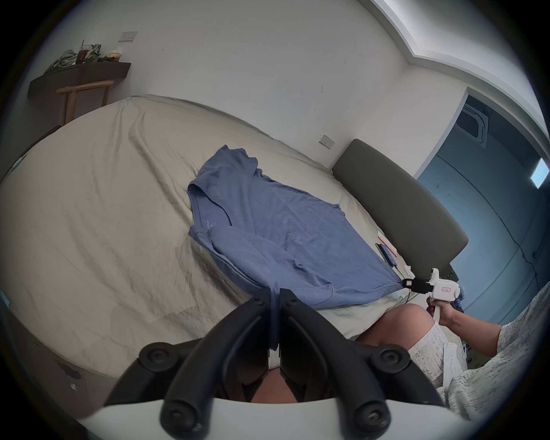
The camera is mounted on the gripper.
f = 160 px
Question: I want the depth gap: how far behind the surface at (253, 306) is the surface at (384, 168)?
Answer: 1074 mm.

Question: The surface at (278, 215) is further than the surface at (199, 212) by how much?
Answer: I'd say 149 mm.

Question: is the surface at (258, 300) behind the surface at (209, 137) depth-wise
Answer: No

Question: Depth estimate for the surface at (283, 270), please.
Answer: The camera is 252 mm from the surface at (283, 270).

